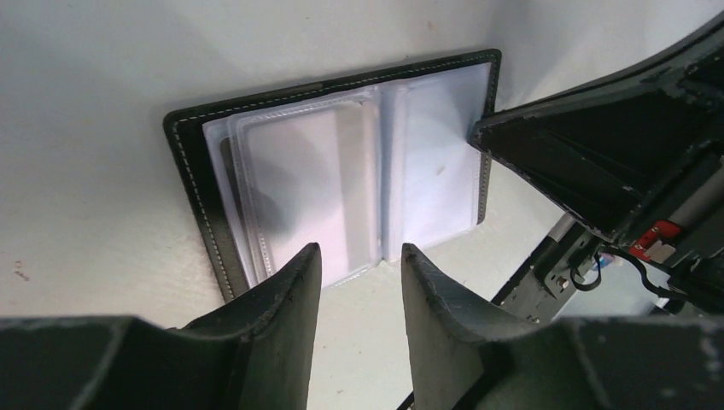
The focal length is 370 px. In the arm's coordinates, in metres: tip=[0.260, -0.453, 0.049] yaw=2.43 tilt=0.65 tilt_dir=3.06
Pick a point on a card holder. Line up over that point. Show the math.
Card holder: pixel (335, 162)
Spot straight below the gripper: (327, 218)
Error right in the image ≈ 0.006 m
Error up in the image ≈ 0.027 m
Image right, in the arm's axes = (cos(yaw), sin(yaw)) = (cos(2.43), sin(2.43)) = (-0.757, 0.653)
Image up, in the arm's axes = (-sin(yaw), cos(yaw)) = (-0.653, -0.757)
Move = error right · image right + error up · image up = 0.006 · (-0.757, 0.653) + 0.027 · (-0.653, -0.757) = (-0.022, -0.017) m
New position = tip + move = (0.260, -0.453) + (-0.022, -0.017) = (0.238, -0.470) m
Distance to move = √((-0.022)² + (-0.017)²) = 0.028 m
Lined up before moving (within 0.02 m)? 0.028 ≥ 0.02, so no
